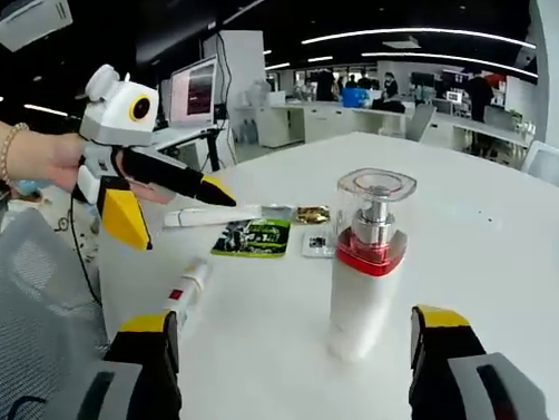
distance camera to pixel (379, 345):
18.6 centimetres
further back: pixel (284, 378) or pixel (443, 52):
pixel (443, 52)
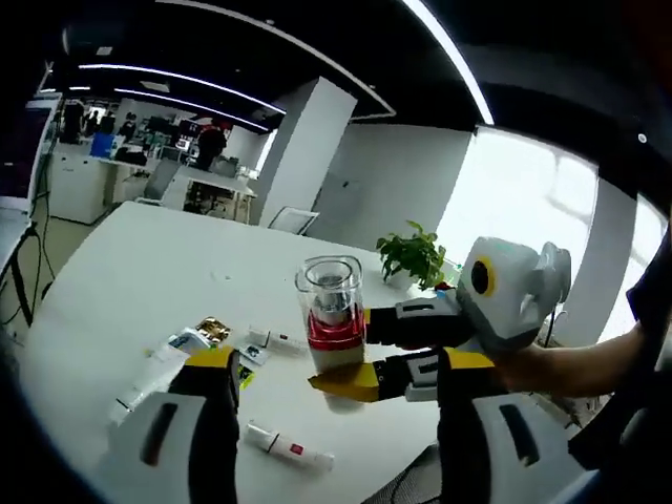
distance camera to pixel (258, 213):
285.6 centimetres
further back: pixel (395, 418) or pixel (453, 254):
pixel (453, 254)
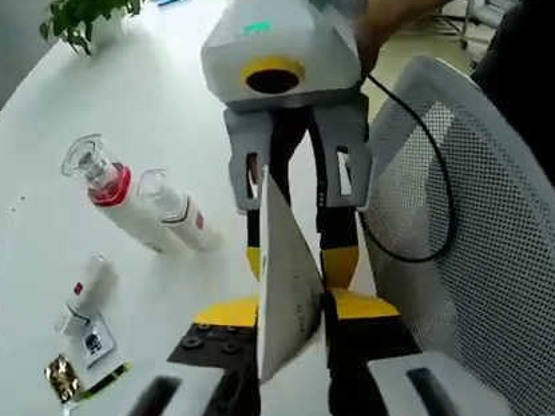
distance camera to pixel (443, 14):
180.2 centimetres
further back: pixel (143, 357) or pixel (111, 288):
pixel (111, 288)
